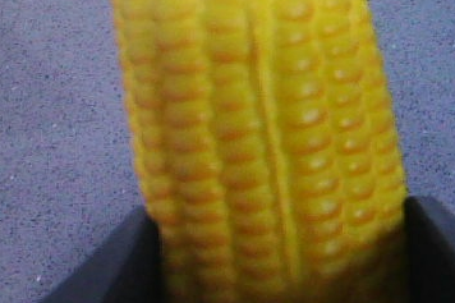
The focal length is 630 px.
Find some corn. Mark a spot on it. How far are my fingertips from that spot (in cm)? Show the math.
Where the fingertips would meet: at (282, 242), depth ≈ 12.0 cm
Corn: at (260, 104), depth ≈ 9.1 cm
Forward = object depth - fingertip depth = 9.1 - 12.0 = -2.9 cm
Right of the fingertips ≈ -0.3 cm
Down from the fingertips ≈ -2.7 cm
Straight-line distance = sqrt(forward^2 + right^2 + down^2) = sqrt((-2.9)^2 + (-0.3)^2 + (-2.7)^2) = 4.0 cm
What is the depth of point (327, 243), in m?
0.09
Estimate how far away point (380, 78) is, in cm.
10.3
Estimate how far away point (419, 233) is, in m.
0.10
